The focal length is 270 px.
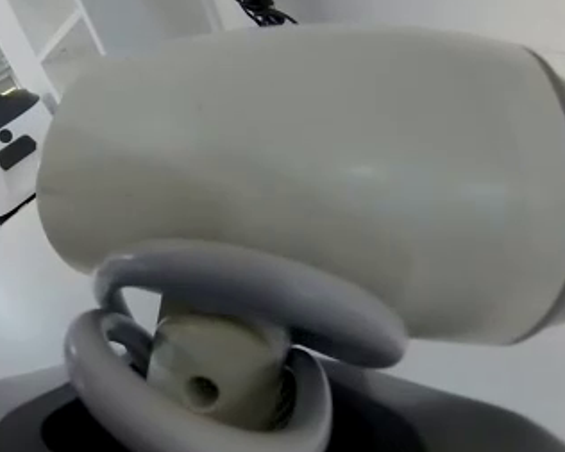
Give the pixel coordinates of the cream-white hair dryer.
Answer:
[326, 192]

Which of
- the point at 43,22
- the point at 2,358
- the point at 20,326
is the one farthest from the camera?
the point at 43,22

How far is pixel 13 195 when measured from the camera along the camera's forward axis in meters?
0.695

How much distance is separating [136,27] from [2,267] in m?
0.413

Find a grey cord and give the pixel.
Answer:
[201, 447]

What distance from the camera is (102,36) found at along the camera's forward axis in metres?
0.259

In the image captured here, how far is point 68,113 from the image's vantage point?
52 mm

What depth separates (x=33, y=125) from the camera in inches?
29.24

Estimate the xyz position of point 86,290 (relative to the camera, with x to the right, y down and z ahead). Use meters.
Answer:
(-0.183, 0.064, 0.210)

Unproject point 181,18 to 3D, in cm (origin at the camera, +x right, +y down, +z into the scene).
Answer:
(-14.8, -34.3, 35.6)

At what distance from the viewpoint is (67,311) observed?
0.192 m

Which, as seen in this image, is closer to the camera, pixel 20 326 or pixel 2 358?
pixel 2 358

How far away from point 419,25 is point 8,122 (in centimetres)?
124.7

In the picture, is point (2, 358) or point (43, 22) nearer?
point (2, 358)

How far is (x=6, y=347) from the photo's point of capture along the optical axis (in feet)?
0.529

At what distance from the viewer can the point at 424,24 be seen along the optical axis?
1.016 ft

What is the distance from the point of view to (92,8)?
0.768 ft

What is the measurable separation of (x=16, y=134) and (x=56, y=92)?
1.981ft
